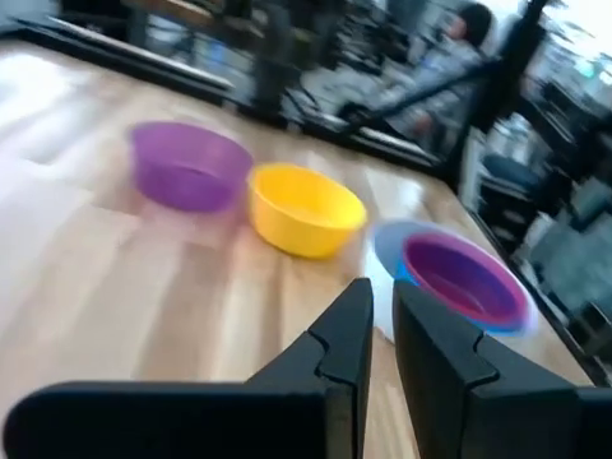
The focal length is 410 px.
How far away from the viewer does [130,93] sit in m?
0.64

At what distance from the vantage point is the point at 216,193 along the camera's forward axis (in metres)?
0.42

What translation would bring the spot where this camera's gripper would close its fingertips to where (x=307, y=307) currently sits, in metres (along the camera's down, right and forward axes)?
(0.046, -0.019, 0.241)

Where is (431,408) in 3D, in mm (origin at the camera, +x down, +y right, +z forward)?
(33, 23, 73)

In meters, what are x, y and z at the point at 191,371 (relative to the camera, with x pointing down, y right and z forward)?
(0.087, -0.069, 0.258)

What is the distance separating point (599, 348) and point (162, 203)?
0.46 meters

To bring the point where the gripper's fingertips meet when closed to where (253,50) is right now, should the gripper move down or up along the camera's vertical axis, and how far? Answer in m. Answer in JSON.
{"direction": "up", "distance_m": 0.250}

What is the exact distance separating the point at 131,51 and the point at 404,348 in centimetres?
81.6

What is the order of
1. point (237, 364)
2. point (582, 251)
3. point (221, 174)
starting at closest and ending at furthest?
point (237, 364) → point (221, 174) → point (582, 251)

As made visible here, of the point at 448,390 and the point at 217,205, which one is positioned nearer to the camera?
the point at 448,390

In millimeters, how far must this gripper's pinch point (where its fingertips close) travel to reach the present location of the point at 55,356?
209

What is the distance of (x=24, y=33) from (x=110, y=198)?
1.501 feet

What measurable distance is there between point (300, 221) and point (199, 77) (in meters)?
0.51

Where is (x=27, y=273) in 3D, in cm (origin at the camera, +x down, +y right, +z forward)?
(2.8, -17.6, 27.9)

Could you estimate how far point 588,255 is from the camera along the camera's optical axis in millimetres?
2928

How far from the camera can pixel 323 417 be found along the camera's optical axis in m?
0.04

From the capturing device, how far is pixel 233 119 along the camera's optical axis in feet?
2.33

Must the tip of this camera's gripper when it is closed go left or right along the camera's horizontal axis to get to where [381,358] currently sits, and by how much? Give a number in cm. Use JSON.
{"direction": "right", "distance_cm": 4.0}

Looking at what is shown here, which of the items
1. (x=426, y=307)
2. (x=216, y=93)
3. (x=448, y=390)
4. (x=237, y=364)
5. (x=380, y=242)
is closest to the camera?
(x=448, y=390)

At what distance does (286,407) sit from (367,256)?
0.32 metres

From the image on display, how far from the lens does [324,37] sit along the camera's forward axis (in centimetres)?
53.5

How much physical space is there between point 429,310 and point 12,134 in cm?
46.1

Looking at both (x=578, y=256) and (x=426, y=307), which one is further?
(x=578, y=256)

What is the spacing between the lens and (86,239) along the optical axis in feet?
1.06

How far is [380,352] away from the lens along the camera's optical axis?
332 millimetres

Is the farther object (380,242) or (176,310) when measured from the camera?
(380,242)

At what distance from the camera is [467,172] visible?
0.81 metres
